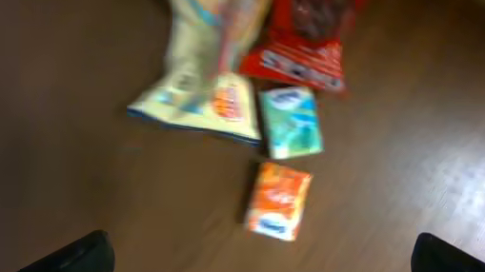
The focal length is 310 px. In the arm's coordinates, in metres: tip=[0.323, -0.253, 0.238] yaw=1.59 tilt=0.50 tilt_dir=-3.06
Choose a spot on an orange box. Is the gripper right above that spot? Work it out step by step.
Orange box: pixel (279, 201)
Where the gripper would land: (269, 182)
Error right in the picture ≈ 0.012 m
Error up in the picture ≈ -0.020 m
Picture right, in the arm's axes = (cos(yaw), sin(yaw)) = (cos(1.59), sin(1.59)) = (-0.019, 1.000)
Picture up, in the arm's axes = (-sin(yaw), cos(yaw)) = (-1.000, -0.019)
Move = error right · picture right + error up · picture up = 0.012 · (-0.019, 1.000) + (-0.020) · (-1.000, -0.019) = (0.020, 0.012) m
Target = tip + move = (0.323, -0.253) + (0.020, 0.012) = (0.343, -0.241) m
Distance to move = √(0.020² + 0.012²) = 0.023 m
Lined up (within 0.02 m)? 0.023 ≥ 0.02, so no
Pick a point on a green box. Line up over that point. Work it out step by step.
Green box: pixel (291, 121)
Where the gripper would land: (269, 182)
Error right in the picture ≈ 0.023 m
Error up in the picture ≈ 0.066 m
Picture right, in the arm's axes = (cos(yaw), sin(yaw)) = (cos(1.59), sin(1.59)) = (-0.019, 1.000)
Picture up, in the arm's axes = (-sin(yaw), cos(yaw)) = (-1.000, -0.019)
Move = error right · picture right + error up · picture up = 0.023 · (-0.019, 1.000) + 0.066 · (-1.000, -0.019) = (-0.066, 0.022) m
Target = tip + move = (0.323, -0.253) + (-0.066, 0.022) = (0.257, -0.231) m
Distance to move = √((-0.066)² + 0.022²) = 0.070 m
Lined up already (within 0.02 m)? 0.070 ≥ 0.02, so no
